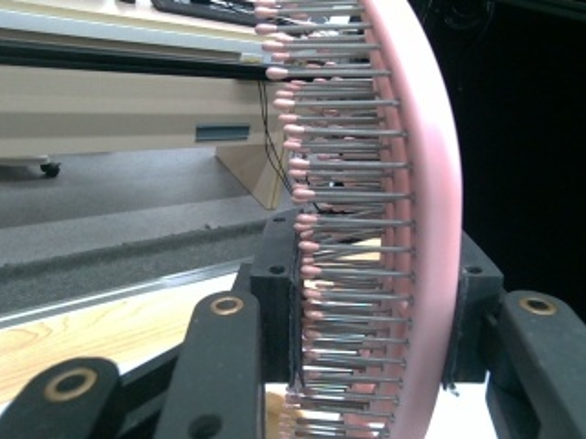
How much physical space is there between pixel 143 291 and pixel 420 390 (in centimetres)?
132.4

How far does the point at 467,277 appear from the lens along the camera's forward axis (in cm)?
7.6

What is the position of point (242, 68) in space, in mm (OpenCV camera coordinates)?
(-131, -398, 1055)

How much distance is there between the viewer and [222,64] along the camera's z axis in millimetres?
1016

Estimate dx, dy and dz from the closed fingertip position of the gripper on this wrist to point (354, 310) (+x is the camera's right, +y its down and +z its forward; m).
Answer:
(-0.002, 0.013, -0.023)

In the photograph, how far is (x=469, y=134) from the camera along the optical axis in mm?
1352

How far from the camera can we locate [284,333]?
83mm

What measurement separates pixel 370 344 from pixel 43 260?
1.479 meters

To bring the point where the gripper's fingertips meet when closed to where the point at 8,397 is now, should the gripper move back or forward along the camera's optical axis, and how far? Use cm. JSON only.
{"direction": "forward", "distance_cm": 22.0}

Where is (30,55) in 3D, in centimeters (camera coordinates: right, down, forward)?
(-51.2, -32.0, 80.1)

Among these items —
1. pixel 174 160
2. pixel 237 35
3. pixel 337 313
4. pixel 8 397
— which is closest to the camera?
pixel 337 313

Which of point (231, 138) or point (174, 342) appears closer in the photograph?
point (174, 342)

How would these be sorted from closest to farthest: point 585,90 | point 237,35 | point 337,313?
point 337,313, point 585,90, point 237,35

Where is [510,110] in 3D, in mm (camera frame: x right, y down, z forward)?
(678, -341, 1200)

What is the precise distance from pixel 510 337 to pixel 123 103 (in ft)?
4.544

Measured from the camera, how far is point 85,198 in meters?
1.631

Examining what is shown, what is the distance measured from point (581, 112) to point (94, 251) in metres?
1.544

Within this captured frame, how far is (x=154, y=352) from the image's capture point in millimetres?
397

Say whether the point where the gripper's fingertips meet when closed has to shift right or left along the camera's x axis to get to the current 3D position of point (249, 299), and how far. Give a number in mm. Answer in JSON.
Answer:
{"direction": "left", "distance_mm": 24}

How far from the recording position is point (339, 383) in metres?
0.091

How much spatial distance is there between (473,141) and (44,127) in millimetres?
1356

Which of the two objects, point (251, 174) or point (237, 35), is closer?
point (237, 35)

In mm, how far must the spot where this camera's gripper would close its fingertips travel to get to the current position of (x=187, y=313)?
373

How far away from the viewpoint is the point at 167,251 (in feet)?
4.821

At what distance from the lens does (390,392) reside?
85 millimetres

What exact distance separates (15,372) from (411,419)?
15.39 inches

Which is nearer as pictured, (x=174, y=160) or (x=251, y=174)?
(x=251, y=174)
